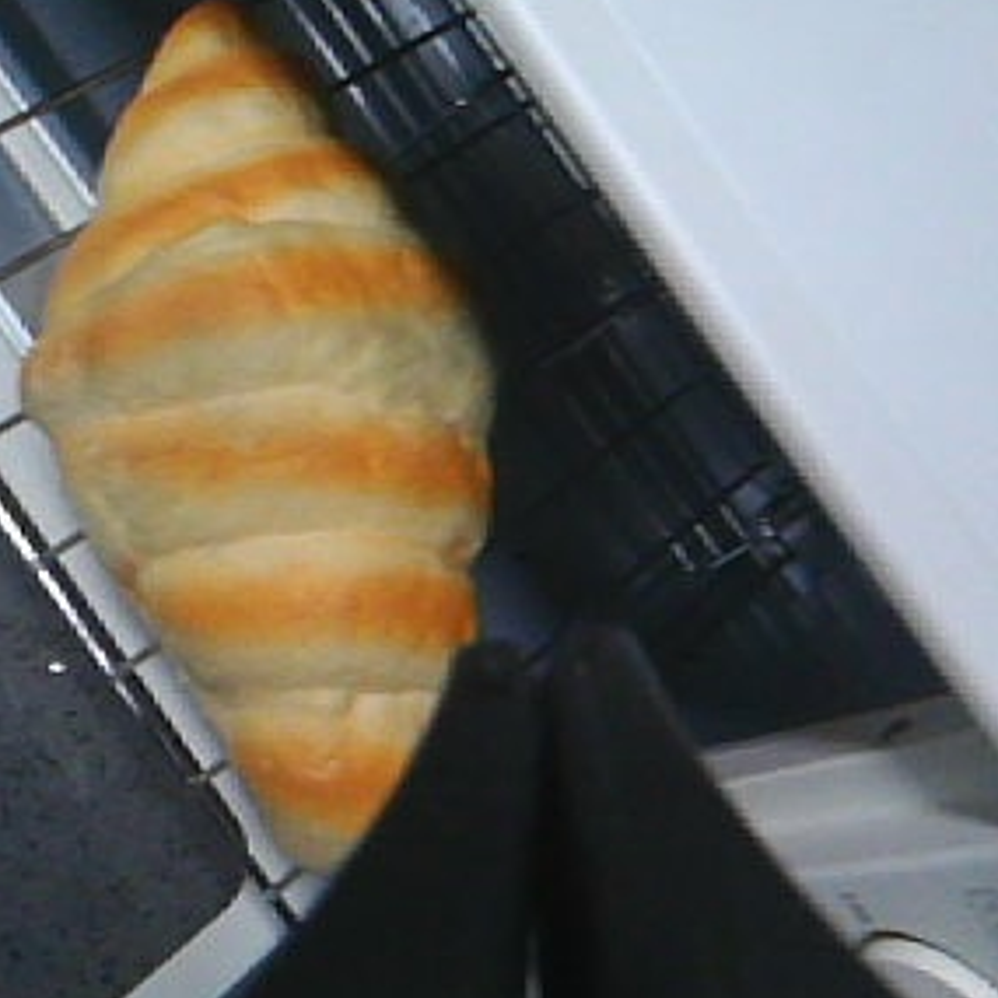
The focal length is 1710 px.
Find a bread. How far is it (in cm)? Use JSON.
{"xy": [253, 372], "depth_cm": 26.4}
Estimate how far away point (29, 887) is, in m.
0.333
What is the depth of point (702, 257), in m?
0.213
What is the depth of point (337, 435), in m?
0.267
